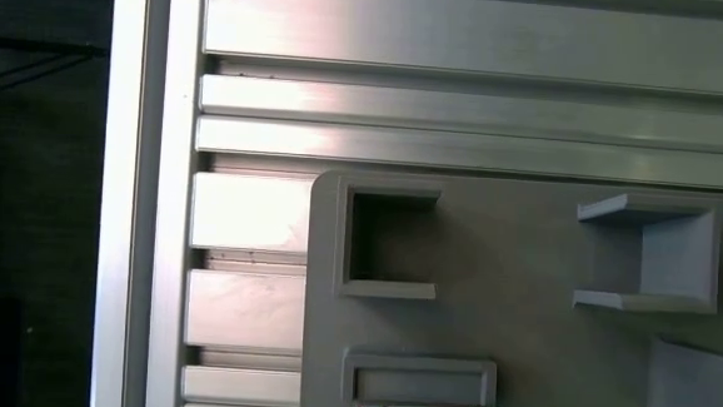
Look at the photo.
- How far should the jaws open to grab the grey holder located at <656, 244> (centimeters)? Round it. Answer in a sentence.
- In reality, the grey holder located at <656, 244> is 5 centimeters wide.
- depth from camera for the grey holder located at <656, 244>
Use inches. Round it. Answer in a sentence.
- From the lens, the grey holder located at <656, 244> is about 8 inches away.
